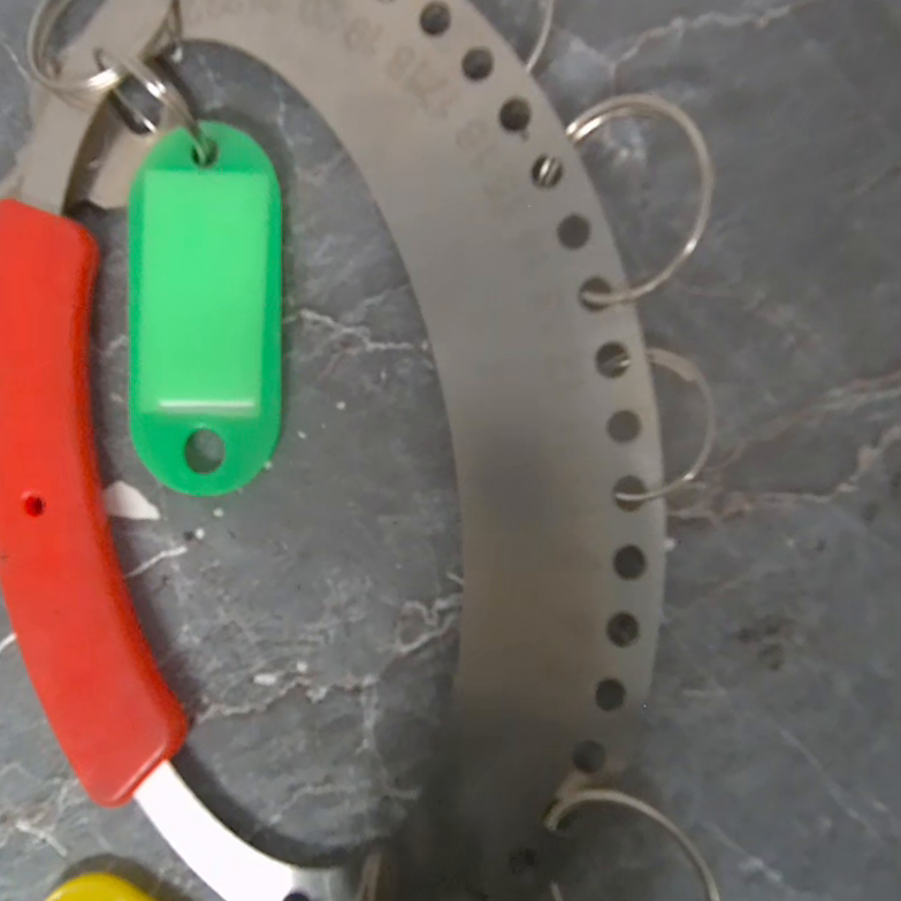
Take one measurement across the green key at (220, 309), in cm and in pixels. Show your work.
True size ≈ 2.2 cm
Edges: (128, 309), (282, 309)
Apparent size = 282 − 128 = 154 px
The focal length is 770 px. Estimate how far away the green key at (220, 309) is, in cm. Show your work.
Depth = focal length × true size / apparent size = 770 × 2.2 / 154 = 11.0 cm
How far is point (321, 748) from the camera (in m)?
0.11
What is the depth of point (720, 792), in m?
0.10
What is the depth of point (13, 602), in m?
0.11
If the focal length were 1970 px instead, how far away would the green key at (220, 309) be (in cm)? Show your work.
Depth = focal length × true size / apparent size = 1970 × 2.2 / 154 = 28.1 cm
